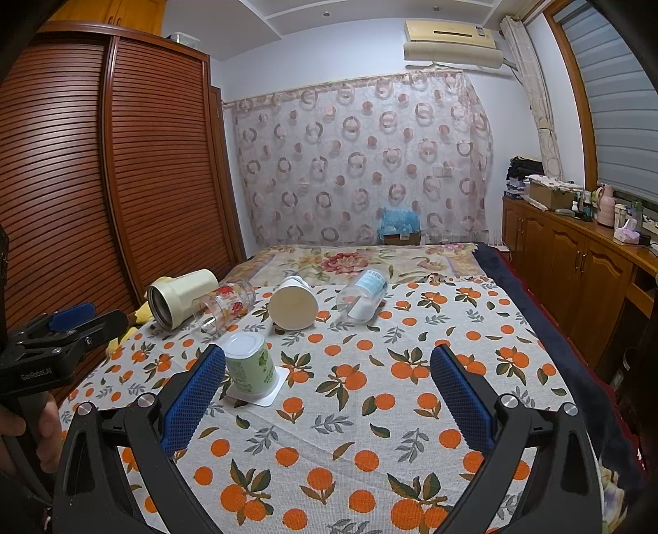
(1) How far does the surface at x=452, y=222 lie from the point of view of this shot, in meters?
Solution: Approx. 1.976 m.
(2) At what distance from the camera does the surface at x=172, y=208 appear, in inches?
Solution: Approx. 39.9 in.
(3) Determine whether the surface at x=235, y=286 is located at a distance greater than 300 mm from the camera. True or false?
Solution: True.
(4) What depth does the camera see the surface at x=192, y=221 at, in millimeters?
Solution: Approx. 1157 mm.
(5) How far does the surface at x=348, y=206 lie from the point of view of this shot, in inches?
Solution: Approx. 86.0 in.
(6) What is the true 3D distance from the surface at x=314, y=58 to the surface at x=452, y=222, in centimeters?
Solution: Approx. 197.3 cm.
